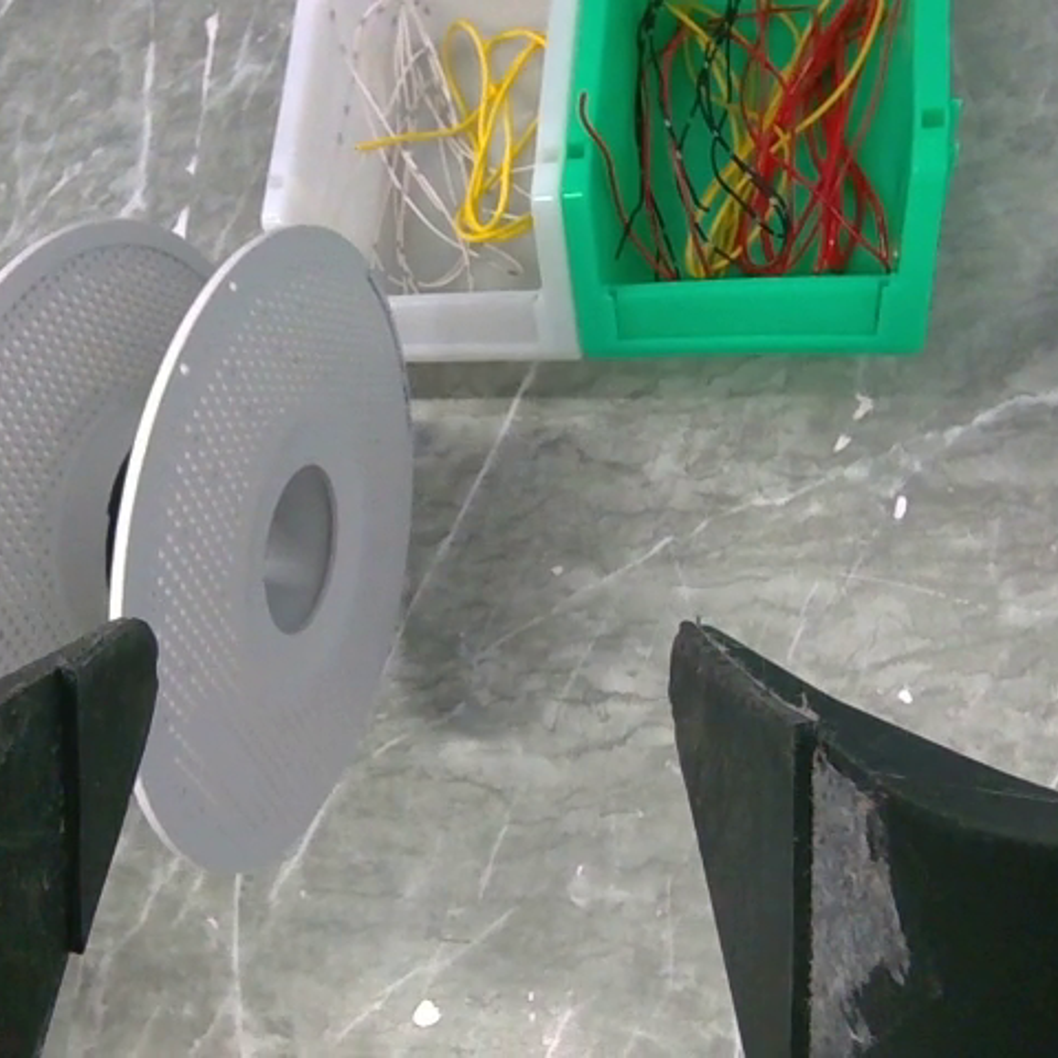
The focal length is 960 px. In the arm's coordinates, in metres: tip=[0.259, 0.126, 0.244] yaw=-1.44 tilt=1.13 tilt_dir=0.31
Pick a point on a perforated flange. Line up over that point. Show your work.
Perforated flange: at (263, 516)
Going straight down, the gripper lands at: (656, 706)
Offset right in the image ≈ -0.076 m
Offset up in the image ≈ 0.044 m
Image right, in the arm's axes = (cos(yaw), sin(yaw)) = (cos(-1.44), sin(-1.44)) = (0.130, -0.991)
Image up, in the arm's axes = (-sin(yaw), cos(yaw)) = (0.991, 0.130)
Move = offset right * image right + offset up * image up = -0.076 * (0.130, -0.991) + 0.044 * (0.991, 0.130) = (0.034, 0.081) m
New position = tip + move = (0.259, 0.126) + (0.034, 0.081) = (0.293, 0.207) m
Distance to move = sqrt(0.034^2 + 0.081^2) = 0.088 m
Lined up before moving (within 0.02 m)? 0.088 >= 0.02, so no
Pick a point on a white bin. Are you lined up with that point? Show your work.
White bin: at (503, 320)
Going straight down, the gripper lands at: (656, 706)
Offset right in the image ≈ -0.044 m
Offset up in the image ≈ 0.147 m
Image right, in the arm's axes = (cos(yaw), sin(yaw)) = (cos(-1.44), sin(-1.44)) = (0.130, -0.991)
Image up, in the arm's axes = (-sin(yaw), cos(yaw)) = (0.991, 0.130)
Move = offset right * image right + offset up * image up = -0.044 * (0.130, -0.991) + 0.147 * (0.991, 0.130) = (0.140, 0.063) m
New position = tip + move = (0.259, 0.126) + (0.140, 0.063) = (0.399, 0.189) m
Distance to move = sqrt(0.140^2 + 0.063^2) = 0.154 m
Lined up (within 0.02 m)? 0.154 >= 0.02, so no
